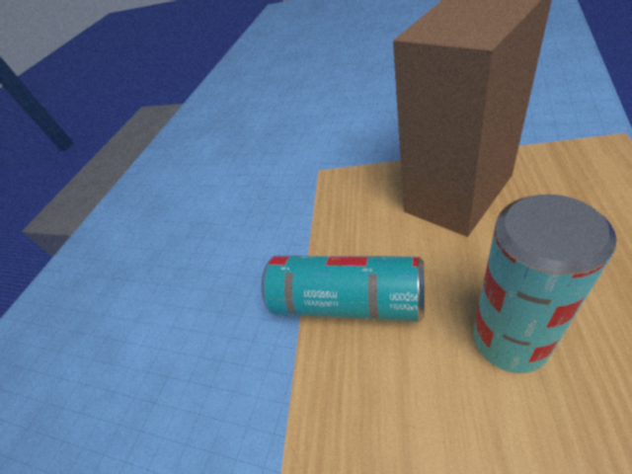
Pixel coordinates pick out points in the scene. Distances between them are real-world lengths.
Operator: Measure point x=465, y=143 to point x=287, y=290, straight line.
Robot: Approximately 18 cm.
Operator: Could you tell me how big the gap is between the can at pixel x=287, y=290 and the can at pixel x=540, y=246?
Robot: Approximately 4 cm.
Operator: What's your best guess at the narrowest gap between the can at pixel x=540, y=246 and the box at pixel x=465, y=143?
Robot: Approximately 8 cm.
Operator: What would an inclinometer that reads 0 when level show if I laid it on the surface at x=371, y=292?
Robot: Approximately 41 deg.
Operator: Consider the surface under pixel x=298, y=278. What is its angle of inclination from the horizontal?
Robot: Approximately 21 deg.
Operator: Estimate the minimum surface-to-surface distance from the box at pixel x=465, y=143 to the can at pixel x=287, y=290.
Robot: Approximately 6 cm.
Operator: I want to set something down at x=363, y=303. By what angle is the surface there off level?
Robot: Approximately 62 deg.
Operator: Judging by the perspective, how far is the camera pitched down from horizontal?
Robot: Approximately 47 deg.
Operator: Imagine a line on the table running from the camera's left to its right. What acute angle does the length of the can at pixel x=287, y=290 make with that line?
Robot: Approximately 10 deg.
